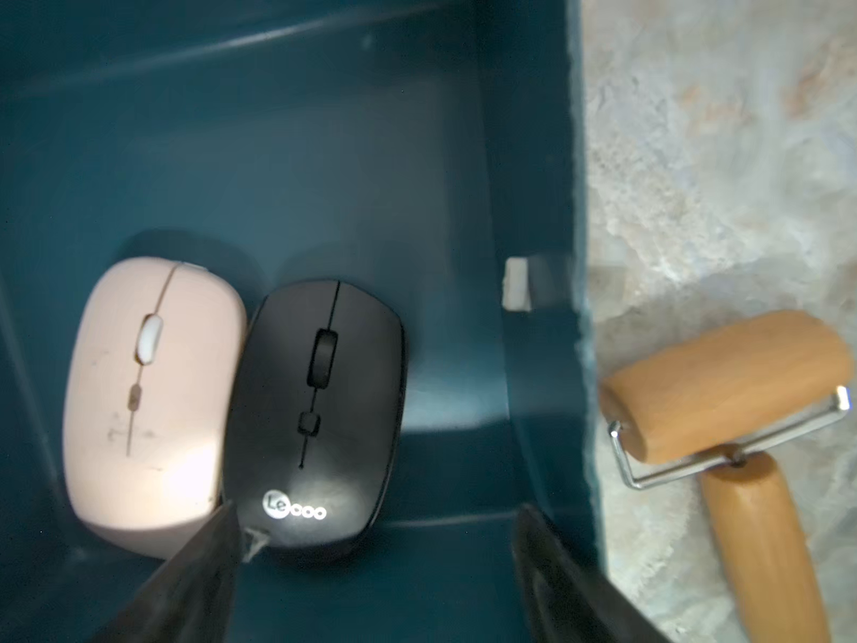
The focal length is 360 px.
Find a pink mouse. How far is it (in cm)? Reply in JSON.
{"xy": [144, 400], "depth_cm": 12.0}
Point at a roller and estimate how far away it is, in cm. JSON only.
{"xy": [728, 384], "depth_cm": 10.6}
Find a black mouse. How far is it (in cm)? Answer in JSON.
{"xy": [316, 412], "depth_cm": 11.8}
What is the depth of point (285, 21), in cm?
12.0
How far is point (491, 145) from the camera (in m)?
0.117
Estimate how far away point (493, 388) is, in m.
0.139
